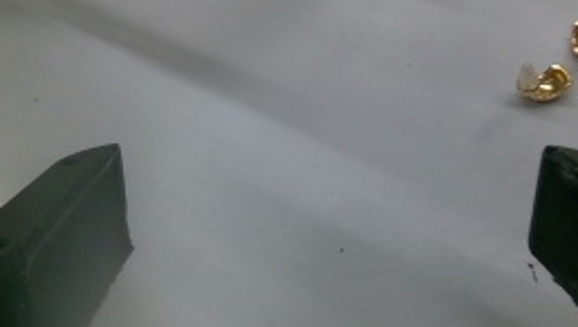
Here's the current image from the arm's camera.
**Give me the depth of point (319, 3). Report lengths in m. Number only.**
0.184

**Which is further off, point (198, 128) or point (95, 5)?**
point (95, 5)

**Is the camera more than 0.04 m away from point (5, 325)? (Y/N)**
Y

